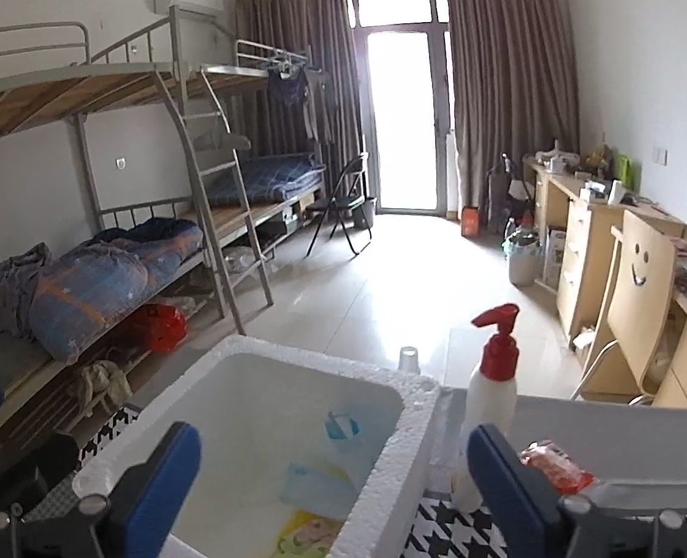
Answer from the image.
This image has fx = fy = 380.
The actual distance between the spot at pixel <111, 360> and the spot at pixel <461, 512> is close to 1.8 m.
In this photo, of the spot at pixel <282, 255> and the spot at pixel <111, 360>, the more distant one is the spot at pixel <282, 255>.
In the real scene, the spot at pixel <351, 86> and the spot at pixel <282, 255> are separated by 1.8 m, point to point.
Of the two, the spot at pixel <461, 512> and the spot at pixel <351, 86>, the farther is the spot at pixel <351, 86>.
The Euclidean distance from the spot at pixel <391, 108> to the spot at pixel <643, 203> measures 2.6 m.
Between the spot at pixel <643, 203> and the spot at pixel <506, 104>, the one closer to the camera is the spot at pixel <643, 203>.
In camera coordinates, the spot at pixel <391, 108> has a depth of 3.5 m.
